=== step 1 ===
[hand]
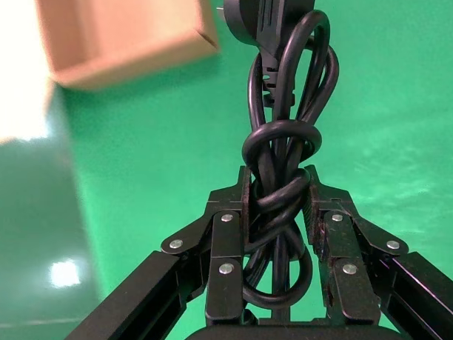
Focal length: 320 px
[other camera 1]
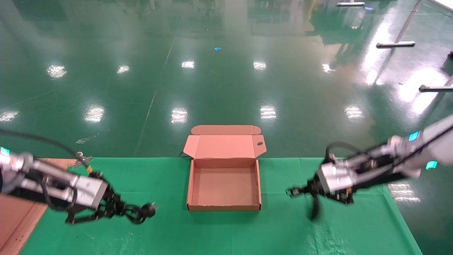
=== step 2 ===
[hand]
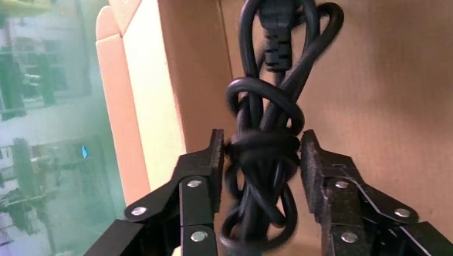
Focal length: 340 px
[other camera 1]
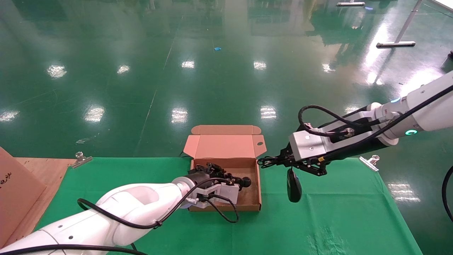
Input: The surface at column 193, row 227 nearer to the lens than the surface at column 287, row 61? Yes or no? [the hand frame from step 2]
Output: Yes
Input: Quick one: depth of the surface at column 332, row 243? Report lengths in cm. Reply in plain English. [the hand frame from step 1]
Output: I'd estimate 10.4 centimeters.
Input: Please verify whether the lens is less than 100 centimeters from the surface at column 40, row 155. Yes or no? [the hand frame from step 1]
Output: Yes
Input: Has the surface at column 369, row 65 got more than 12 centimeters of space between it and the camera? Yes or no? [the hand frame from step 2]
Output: Yes
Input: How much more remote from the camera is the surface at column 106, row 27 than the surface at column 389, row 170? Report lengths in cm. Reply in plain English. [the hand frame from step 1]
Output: I'd say 7.7 centimeters.
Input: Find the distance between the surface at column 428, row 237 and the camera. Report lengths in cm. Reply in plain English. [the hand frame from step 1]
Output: It's about 30.8 centimeters away.
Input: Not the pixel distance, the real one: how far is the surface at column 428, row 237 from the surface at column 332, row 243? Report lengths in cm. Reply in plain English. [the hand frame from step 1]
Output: Straight line: 27.1 centimeters.
